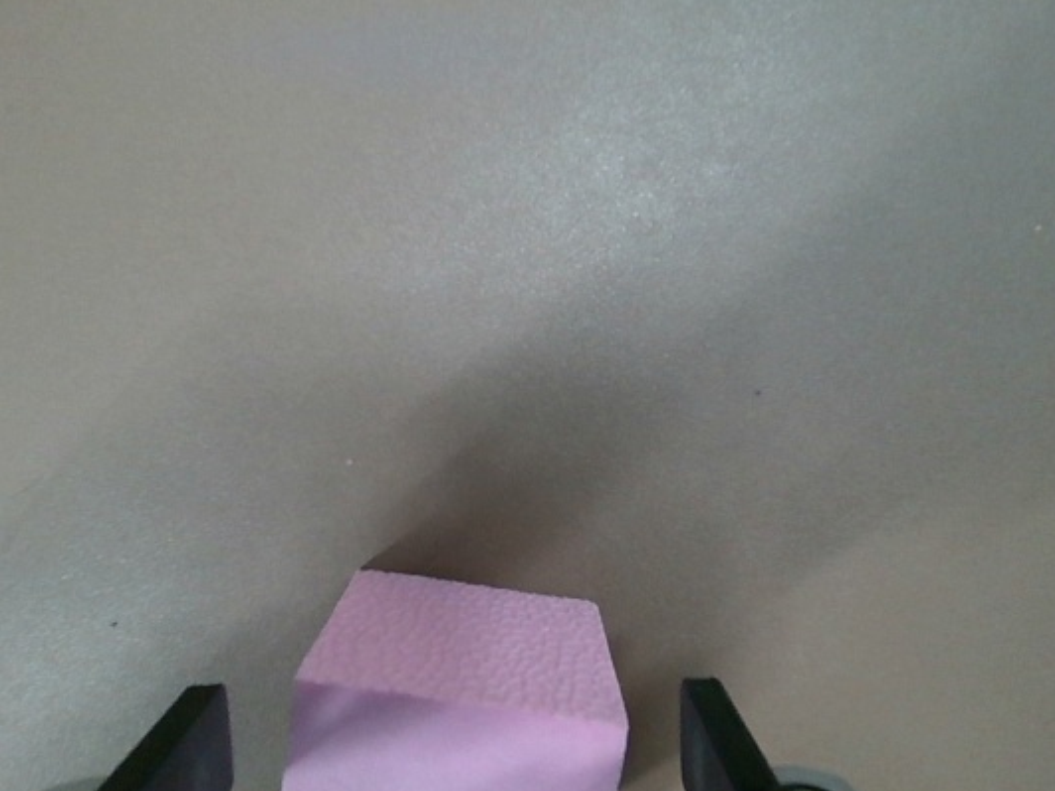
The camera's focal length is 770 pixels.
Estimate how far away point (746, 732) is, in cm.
12.6
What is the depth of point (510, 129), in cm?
17.9
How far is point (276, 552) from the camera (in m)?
0.192
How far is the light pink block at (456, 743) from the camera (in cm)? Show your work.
Physical size ≈ 5.9 cm
Edges: (294, 723), (621, 764)
Size in the image = sqrt((621 - 294)^2 + (764 - 723)^2) = 330 px
Distance = focal length * physical size / size in the image = 770 * 5.9 / 330 = 13.8 cm
